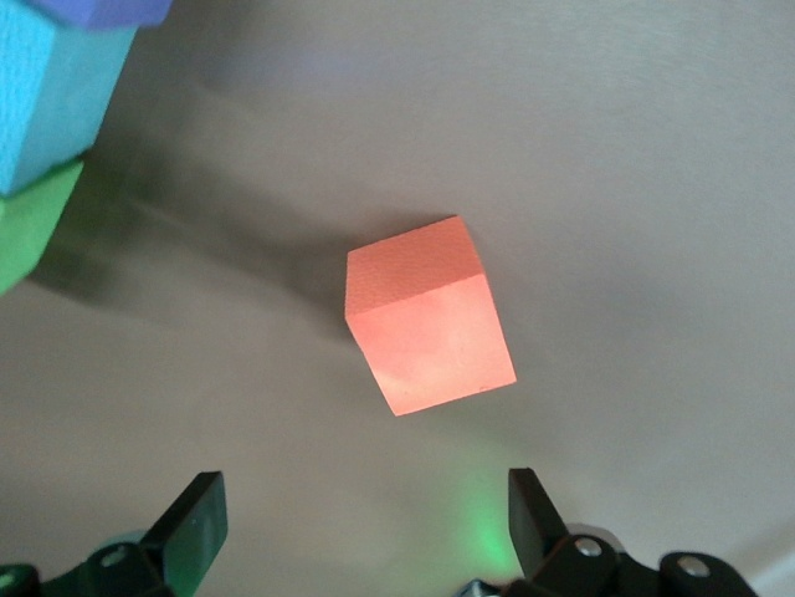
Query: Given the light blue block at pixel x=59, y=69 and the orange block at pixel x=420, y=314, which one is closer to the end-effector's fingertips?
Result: the orange block
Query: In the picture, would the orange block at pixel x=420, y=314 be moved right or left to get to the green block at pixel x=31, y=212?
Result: left
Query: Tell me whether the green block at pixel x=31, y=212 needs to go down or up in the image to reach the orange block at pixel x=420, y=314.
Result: down
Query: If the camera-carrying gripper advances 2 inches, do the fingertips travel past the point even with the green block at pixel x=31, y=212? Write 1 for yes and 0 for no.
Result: 1
